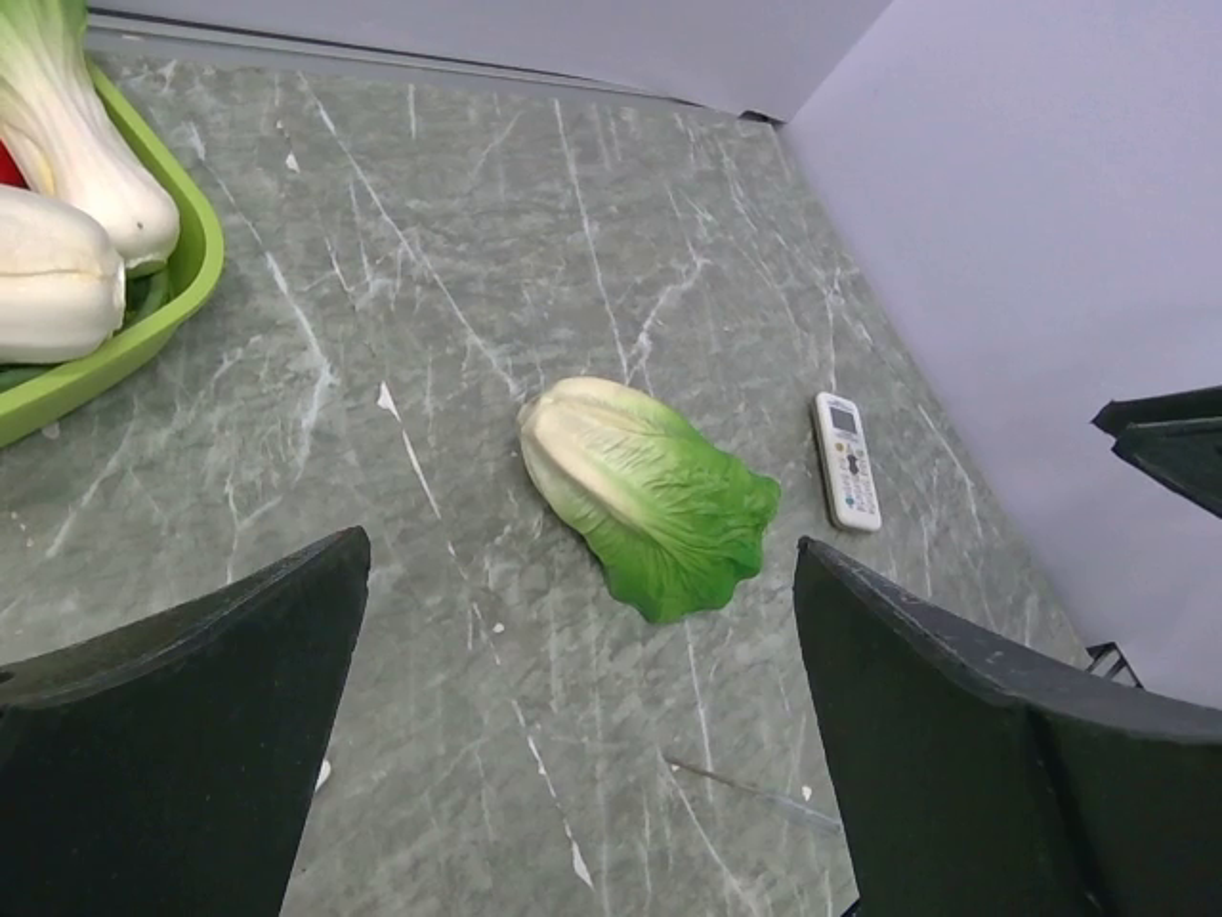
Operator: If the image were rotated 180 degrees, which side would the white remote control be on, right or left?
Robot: left
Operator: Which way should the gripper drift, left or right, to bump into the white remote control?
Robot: right
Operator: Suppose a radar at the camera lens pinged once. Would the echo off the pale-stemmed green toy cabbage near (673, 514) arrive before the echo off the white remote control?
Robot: yes
